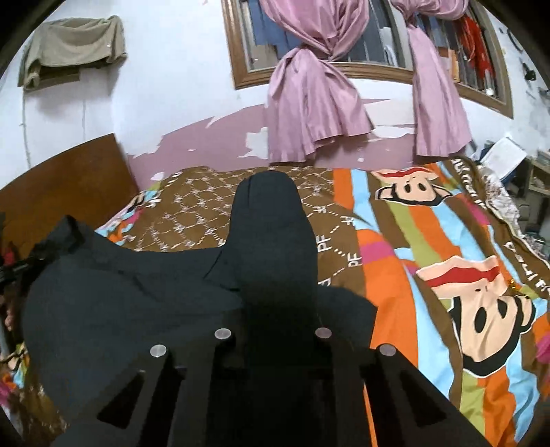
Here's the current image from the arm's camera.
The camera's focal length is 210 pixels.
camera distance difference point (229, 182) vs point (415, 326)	65.4 cm
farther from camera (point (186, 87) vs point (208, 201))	Point (186, 87)
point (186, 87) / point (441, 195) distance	130.3 cm
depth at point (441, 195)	59.6 cm
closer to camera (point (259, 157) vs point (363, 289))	Point (363, 289)
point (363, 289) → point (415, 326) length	9.7 cm
